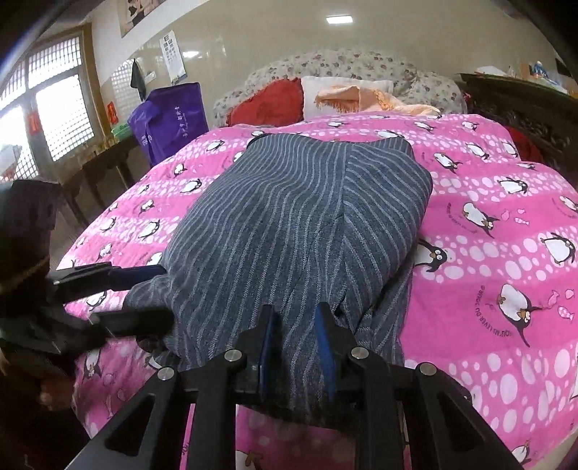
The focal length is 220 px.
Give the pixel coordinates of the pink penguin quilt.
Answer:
(506, 253)

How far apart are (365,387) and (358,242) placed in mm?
88

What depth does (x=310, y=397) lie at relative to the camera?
97 millimetres

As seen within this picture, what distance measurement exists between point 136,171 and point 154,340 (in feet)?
9.042

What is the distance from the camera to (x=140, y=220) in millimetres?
357

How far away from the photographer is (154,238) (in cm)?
28.6

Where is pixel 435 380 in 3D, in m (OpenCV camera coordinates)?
(0.051, 0.044, 0.058)

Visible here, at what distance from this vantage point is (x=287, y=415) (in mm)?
103

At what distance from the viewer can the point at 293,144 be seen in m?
0.245

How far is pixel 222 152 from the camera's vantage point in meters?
0.438

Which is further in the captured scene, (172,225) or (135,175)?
(135,175)

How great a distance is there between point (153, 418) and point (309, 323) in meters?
0.090

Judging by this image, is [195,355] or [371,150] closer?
[195,355]

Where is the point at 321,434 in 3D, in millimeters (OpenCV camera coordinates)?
(17, 100, 96)

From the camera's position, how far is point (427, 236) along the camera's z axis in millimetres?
197

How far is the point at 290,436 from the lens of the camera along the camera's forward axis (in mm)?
97

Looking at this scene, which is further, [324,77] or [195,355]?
[324,77]

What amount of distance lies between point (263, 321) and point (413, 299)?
0.371 feet
